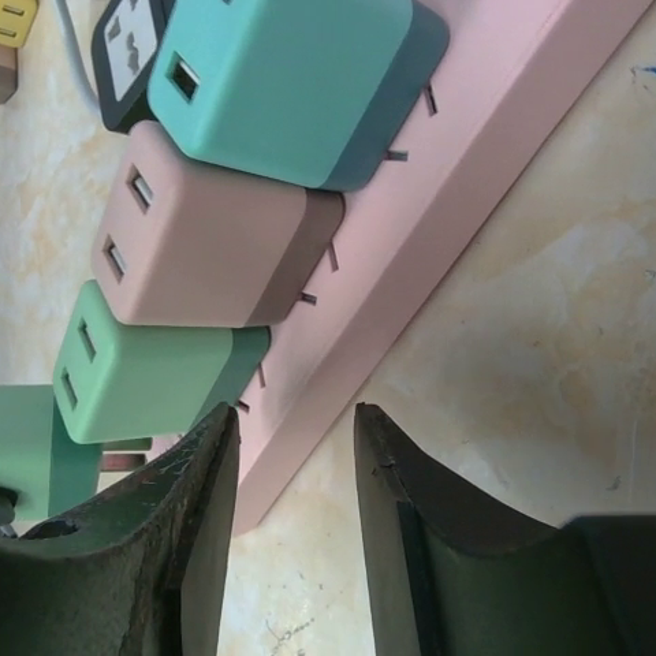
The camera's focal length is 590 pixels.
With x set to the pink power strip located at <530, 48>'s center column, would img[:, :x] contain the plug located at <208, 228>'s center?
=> yes
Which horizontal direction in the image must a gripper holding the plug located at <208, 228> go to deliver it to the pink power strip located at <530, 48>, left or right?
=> right
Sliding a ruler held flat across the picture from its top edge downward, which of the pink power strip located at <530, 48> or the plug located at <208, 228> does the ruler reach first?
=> the pink power strip
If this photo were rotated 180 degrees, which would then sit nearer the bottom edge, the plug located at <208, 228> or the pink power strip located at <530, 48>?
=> the pink power strip
